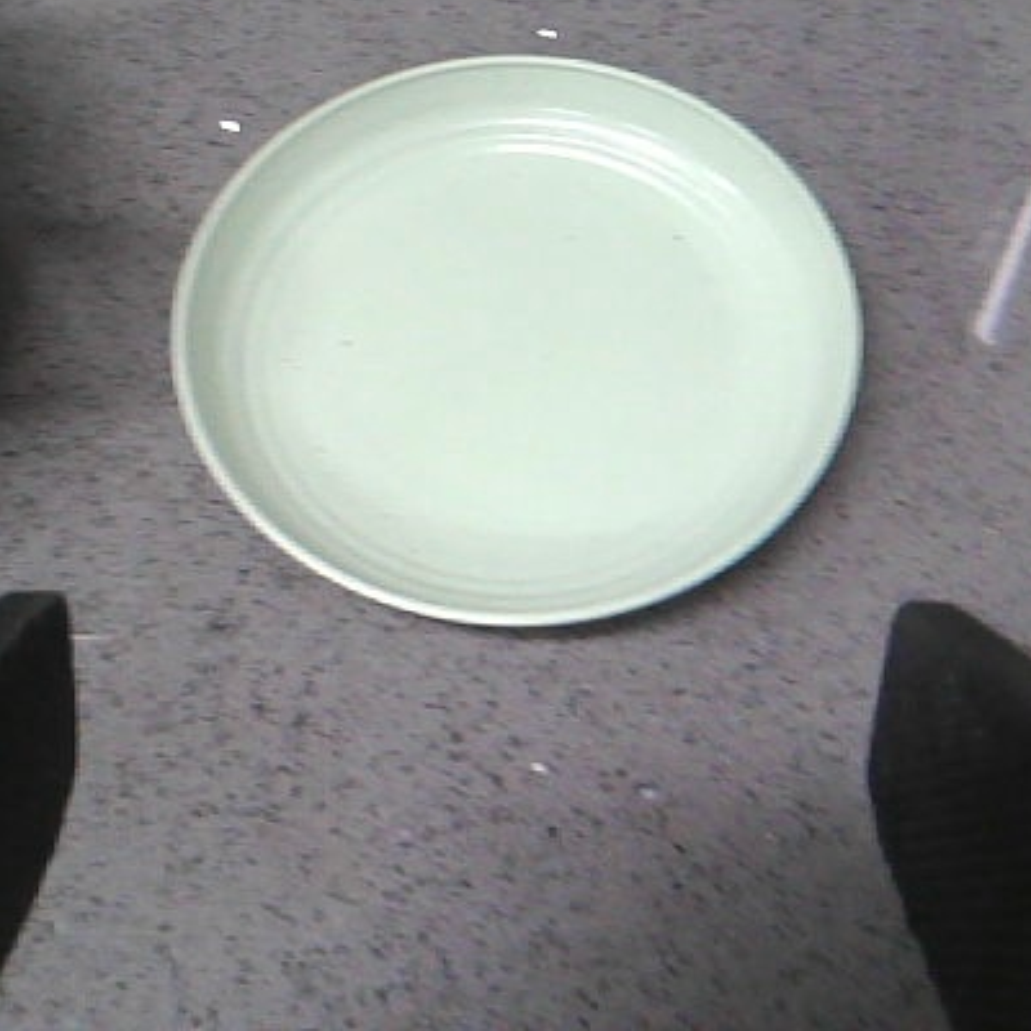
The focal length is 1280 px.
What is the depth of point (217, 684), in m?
0.342
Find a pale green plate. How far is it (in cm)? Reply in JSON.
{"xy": [519, 320], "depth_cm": 39.1}
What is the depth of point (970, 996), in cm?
10.4
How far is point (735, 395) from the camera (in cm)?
37.0
